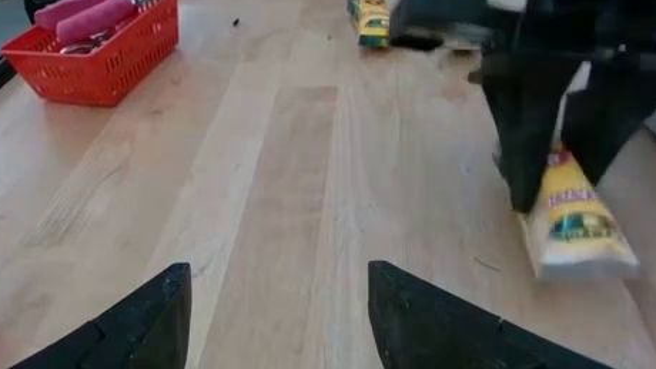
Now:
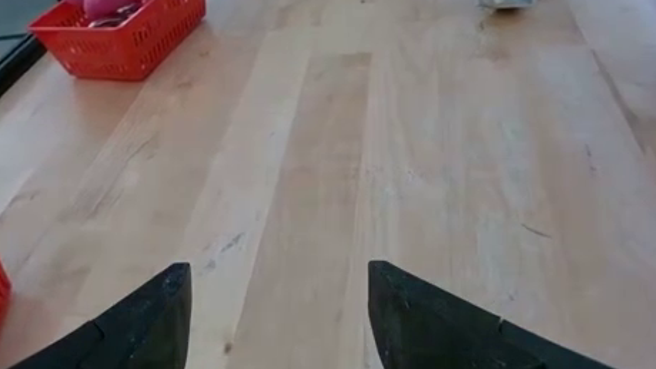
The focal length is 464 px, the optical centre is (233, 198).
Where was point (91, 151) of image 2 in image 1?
[59, 177]
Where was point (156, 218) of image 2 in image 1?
[122, 247]
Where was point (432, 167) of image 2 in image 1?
[392, 201]
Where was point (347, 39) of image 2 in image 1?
[314, 72]
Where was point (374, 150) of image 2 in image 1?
[337, 183]
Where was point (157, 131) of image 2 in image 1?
[126, 158]
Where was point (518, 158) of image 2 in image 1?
[472, 194]
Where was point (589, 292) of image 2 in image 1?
[535, 325]
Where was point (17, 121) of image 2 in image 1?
out of view
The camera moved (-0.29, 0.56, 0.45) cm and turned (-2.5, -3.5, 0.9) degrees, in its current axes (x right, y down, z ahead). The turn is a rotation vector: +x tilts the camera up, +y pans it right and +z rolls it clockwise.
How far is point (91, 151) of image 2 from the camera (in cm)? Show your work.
Match in image 1: (59, 177)
Lens distortion: small
With the camera's turn undone = (59, 177) rotated by (2.5, 3.5, -0.9) degrees = (90, 160)
Disparity in y = 160 - 151 = 9 px, too small to triangulate
Depth by eye ≈ 34.0 cm
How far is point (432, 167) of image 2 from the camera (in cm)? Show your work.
Match in image 1: (392, 201)
Lens distortion: small
With the camera's turn undone = (392, 201) rotated by (2.5, 3.5, -0.9) degrees = (424, 178)
Disparity in y = 178 - 167 = 11 px
Pixels from centre = 178 - 198 = -20 px
Depth = (focal length × move down - pixels from centre × move ahead) / disparity = (464 × 0.56 - (-20) × 0.45) / 11 = (259.84 - (-9)) / 11 = 268.84 / 11 = 24.4 cm
